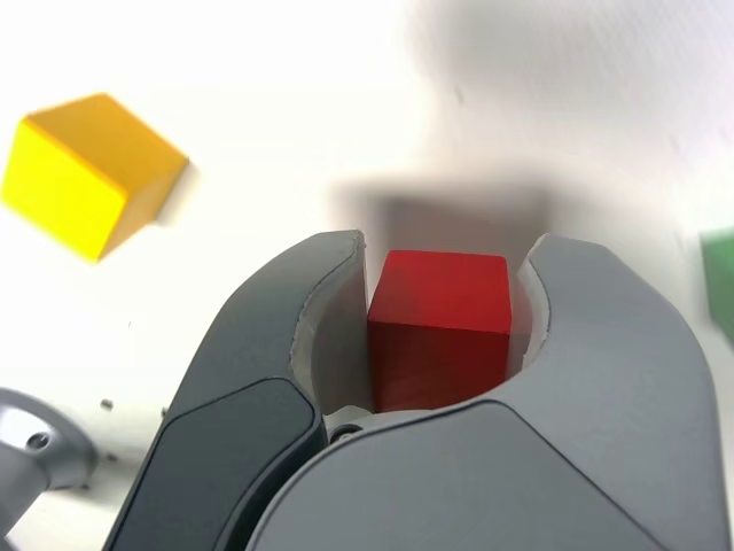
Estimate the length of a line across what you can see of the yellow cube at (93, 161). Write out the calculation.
Actual span ≈ 5.3 cm
Edges: (47, 229), (127, 111)
Apparent span = √((127 - 47)² + (229 - 111)²) = 143 px
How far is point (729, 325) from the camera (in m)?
0.16
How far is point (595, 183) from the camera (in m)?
0.15
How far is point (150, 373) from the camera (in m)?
0.27
